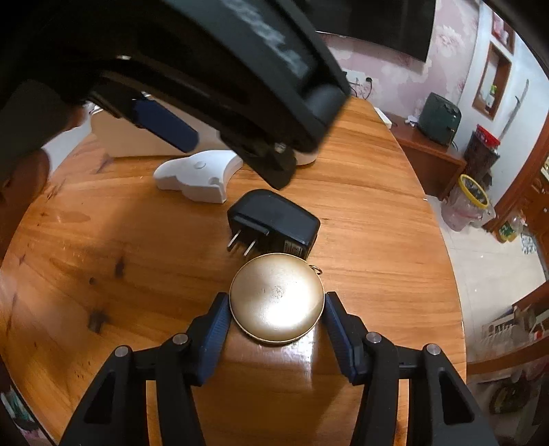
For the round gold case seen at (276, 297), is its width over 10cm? No
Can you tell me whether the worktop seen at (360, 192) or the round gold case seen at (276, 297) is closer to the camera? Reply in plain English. I'd say the round gold case.
